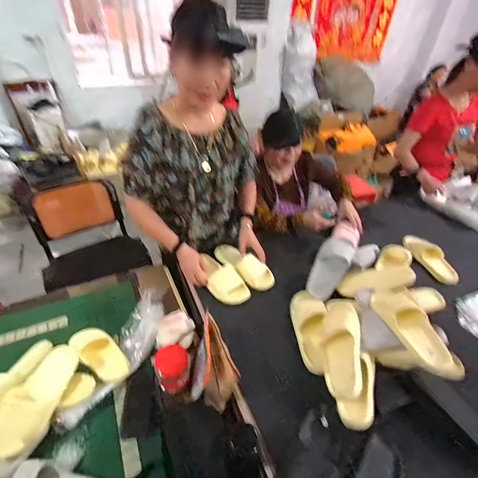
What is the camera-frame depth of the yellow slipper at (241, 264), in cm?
106.6
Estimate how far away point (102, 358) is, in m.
0.836
